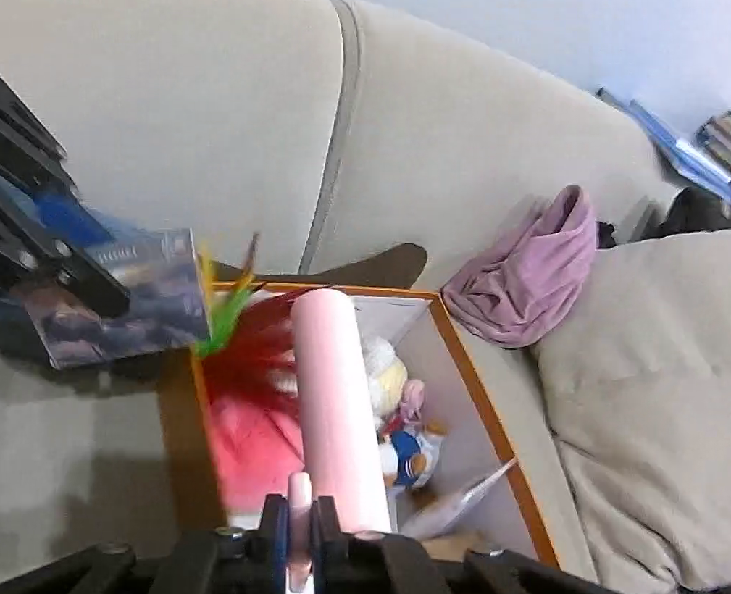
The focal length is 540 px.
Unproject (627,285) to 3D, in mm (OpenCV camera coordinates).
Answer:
(310, -24, 592)

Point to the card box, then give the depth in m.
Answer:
(127, 309), 0.248 m

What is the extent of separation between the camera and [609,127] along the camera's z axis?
69.9cm

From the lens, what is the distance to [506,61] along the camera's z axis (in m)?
0.63

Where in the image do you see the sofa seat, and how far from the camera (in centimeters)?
(22, 458), 33.4 centimeters

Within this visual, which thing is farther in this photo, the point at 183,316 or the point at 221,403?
the point at 221,403

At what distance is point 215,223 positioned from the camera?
51.7 centimetres

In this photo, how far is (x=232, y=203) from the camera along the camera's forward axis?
0.51m

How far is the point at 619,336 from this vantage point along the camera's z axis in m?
0.56

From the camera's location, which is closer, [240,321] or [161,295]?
[161,295]

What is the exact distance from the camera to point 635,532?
44.4cm

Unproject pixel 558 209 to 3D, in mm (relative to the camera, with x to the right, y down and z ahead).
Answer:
(234, -111, 625)

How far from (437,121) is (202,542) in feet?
1.83

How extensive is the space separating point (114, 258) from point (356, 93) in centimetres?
36.1

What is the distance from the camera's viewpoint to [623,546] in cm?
44.3

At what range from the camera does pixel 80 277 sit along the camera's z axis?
0.22 m

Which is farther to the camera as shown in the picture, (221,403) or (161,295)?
(221,403)

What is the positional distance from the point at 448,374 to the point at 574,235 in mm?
270

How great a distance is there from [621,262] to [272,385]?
46.7cm
